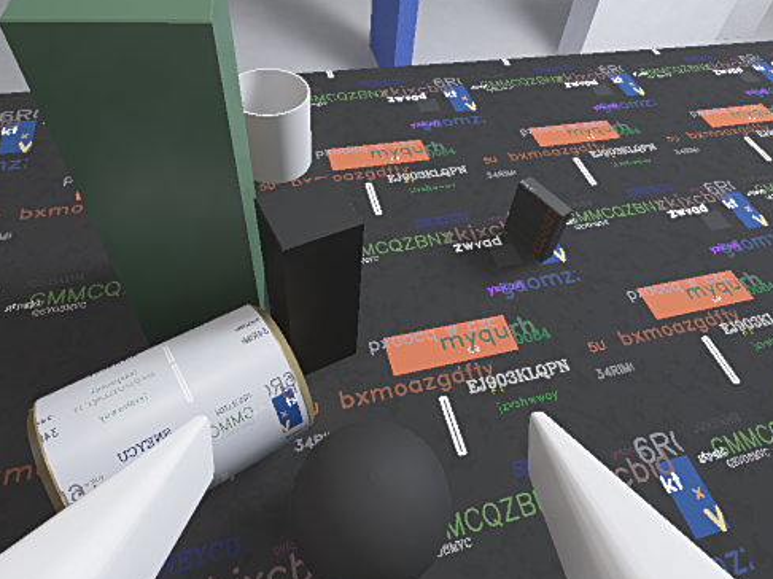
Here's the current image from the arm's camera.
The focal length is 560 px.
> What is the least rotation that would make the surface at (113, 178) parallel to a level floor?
90°.
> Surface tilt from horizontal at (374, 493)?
9°.
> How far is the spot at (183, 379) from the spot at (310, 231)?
87 millimeters.
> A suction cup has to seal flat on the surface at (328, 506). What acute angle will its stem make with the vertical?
36°.
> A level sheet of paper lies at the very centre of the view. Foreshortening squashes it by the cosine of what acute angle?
37°.
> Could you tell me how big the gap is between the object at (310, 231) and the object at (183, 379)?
8 millimeters.
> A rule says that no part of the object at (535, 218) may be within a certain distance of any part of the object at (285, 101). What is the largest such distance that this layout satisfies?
165 millimeters.
